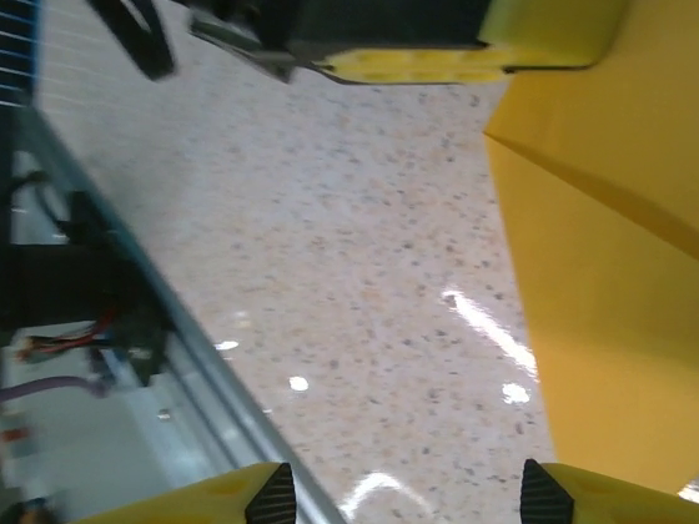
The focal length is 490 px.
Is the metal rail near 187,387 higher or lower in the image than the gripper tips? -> Higher.
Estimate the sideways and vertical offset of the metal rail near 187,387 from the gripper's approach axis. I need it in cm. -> 15.2 to the left / 13.1 down
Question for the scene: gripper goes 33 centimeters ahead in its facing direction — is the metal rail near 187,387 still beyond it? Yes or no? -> No.
